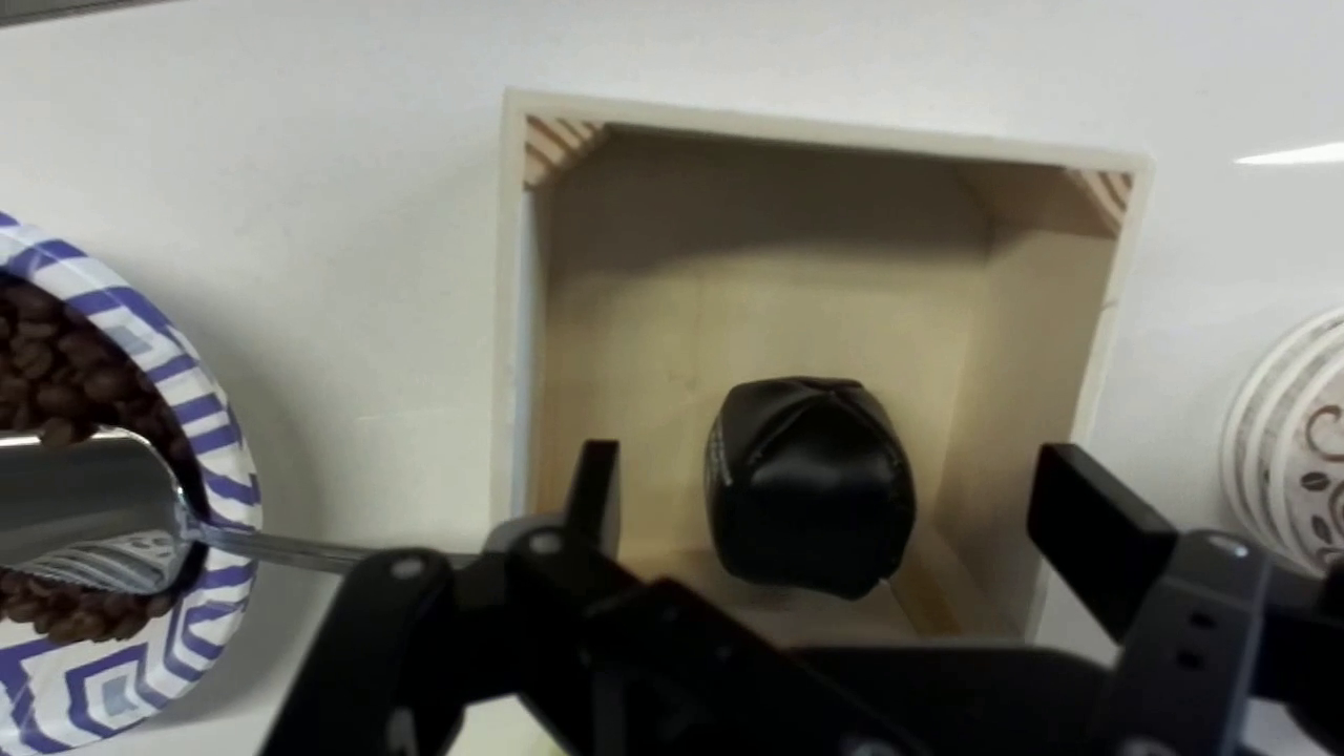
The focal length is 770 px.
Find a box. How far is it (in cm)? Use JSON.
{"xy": [739, 248], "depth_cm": 21.7}
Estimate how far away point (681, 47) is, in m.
0.202
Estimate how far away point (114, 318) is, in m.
0.179
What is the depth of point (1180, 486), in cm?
24.9
